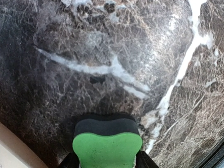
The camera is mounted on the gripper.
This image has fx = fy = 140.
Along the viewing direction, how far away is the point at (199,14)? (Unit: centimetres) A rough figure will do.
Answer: 7 cm
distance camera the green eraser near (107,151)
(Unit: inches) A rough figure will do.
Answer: 3 in
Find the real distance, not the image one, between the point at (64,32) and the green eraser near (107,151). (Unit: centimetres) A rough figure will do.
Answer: 7 cm
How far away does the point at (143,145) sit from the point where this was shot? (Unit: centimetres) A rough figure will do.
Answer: 10 cm
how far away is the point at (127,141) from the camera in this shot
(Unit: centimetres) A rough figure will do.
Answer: 7 cm
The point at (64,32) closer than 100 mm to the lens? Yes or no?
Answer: yes
